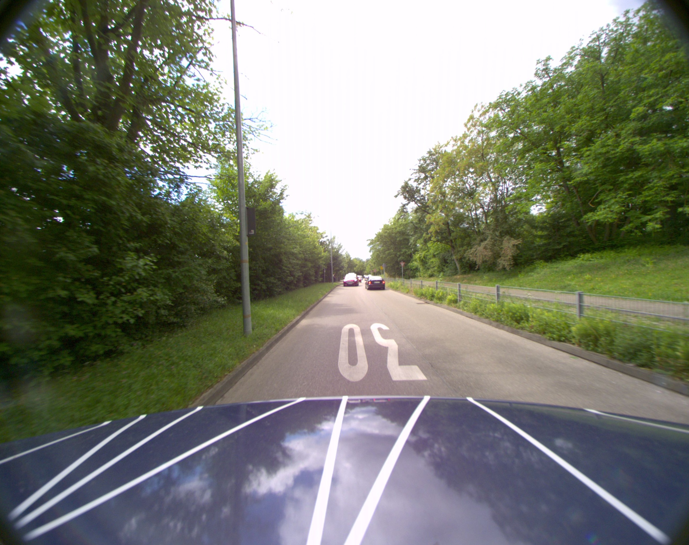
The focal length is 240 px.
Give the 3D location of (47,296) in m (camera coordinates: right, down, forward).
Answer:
(-3.50, 0.25, 2.84)

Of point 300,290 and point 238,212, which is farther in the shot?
point 300,290

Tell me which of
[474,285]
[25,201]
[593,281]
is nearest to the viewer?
[25,201]

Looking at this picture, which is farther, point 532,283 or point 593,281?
point 532,283

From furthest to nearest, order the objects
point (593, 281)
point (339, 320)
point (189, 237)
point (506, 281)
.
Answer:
point (506, 281), point (593, 281), point (339, 320), point (189, 237)

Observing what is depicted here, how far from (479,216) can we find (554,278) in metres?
11.4

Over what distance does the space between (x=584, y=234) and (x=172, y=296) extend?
25.6m

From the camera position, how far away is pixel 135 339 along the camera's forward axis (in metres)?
4.77

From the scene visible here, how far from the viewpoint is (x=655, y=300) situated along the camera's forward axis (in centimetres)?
870

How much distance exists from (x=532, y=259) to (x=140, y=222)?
2462 cm

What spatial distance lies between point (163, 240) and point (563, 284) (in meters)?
17.7

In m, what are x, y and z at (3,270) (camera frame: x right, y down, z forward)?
(-3.78, -0.05, 2.67)

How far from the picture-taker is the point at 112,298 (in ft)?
12.8

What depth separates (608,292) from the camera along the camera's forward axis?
1072cm

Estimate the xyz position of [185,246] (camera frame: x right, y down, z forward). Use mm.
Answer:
(-3490, -629, 5263)

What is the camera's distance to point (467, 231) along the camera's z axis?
28.3 m

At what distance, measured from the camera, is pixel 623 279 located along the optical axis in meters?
11.3

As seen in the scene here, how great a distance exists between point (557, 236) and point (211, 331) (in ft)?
78.1

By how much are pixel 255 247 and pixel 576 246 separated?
72.9ft

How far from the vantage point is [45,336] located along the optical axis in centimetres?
314

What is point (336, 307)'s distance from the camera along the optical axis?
12.0 metres

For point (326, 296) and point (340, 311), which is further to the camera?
point (326, 296)

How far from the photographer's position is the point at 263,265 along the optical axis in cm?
1245
